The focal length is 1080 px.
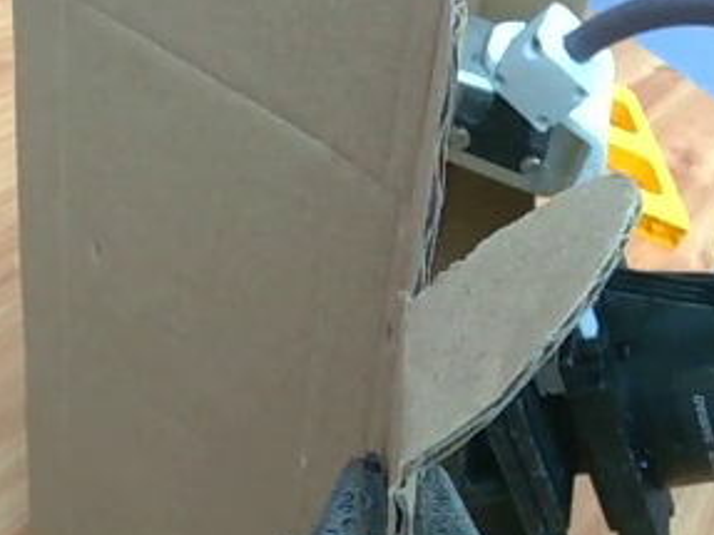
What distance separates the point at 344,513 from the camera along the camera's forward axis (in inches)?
4.68

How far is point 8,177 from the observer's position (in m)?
0.44

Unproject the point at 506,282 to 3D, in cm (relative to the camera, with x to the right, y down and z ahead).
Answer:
(2.0, 0.2, 14.2)

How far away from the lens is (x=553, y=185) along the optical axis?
0.26 metres

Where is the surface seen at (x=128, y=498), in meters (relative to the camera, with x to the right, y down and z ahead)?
(-0.046, 0.047, 0.217)

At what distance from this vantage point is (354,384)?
15.1 centimetres

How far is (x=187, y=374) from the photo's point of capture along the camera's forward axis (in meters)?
0.19

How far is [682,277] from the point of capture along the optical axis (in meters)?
0.29

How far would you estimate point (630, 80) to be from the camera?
2.319 feet

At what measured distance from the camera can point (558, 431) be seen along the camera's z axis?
10.65 inches

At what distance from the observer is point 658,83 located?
2.365ft

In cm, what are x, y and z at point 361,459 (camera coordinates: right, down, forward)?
(0.1, 2.8, 15.3)
